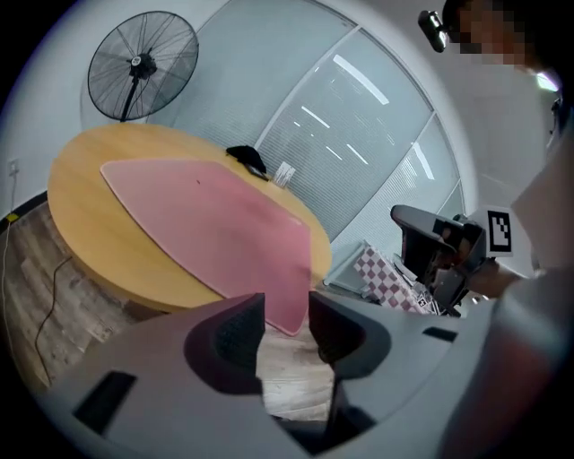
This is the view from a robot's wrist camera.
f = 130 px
Input: nearer the camera? point [307, 273] or point [215, 114]
Answer in a sentence.
Output: Comparing point [307, 273] and point [215, 114], the smaller distance from the camera belongs to point [307, 273].
Input: Work out whether point [243, 191] or point [389, 141] is the more distant one. Answer in a sentence.
Output: Between point [389, 141] and point [243, 191], the one that lies farther from the camera is point [389, 141].
Input: Which one is closer up, point [300, 353] or point [403, 160]? Answer in a sentence.
Output: Of point [300, 353] and point [403, 160], the shallower in depth is point [300, 353].
Input: Compute the depth of point [280, 289] in camera coordinates. Answer in a sentence.
Output: Measured from the camera, point [280, 289] is 17.8 centimeters away.
